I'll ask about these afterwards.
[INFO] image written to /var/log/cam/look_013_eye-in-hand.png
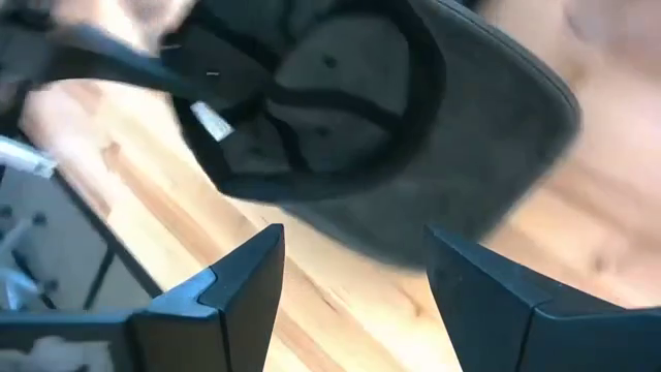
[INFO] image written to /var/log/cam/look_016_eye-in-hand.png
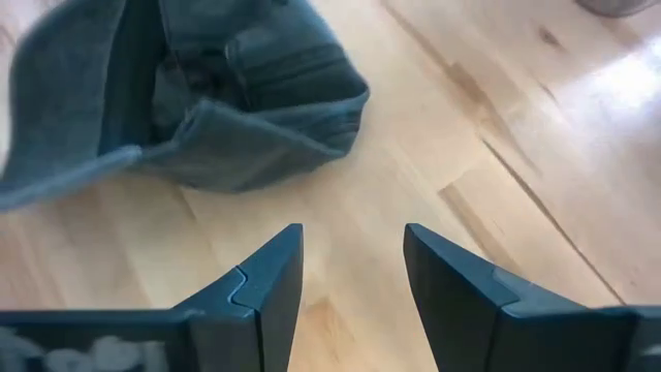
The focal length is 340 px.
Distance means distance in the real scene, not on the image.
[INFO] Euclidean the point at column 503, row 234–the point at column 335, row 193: 3.9 inches.
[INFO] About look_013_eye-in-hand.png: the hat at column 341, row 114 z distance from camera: 9.8 inches.
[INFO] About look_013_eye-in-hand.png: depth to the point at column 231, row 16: 8.6 inches.
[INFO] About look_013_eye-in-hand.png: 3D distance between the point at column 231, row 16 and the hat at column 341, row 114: 3.8 inches.
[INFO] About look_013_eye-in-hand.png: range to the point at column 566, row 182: 8.3 inches.
